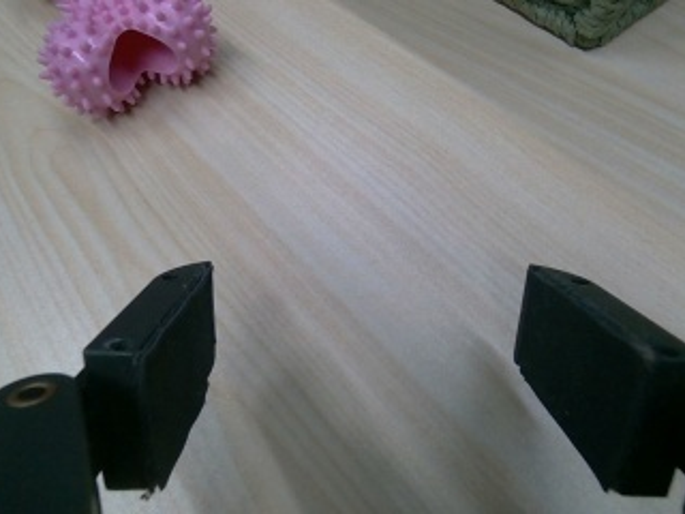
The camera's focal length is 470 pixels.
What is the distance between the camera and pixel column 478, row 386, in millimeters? Close to 116mm.
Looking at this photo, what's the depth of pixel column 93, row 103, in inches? Looks like 5.8in.
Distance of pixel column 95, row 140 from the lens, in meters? Estimated at 0.159m.
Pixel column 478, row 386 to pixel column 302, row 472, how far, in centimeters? That's roughly 4.7cm.
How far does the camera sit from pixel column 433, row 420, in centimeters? I'd say 11.2cm.
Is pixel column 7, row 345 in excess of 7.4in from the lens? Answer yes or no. no
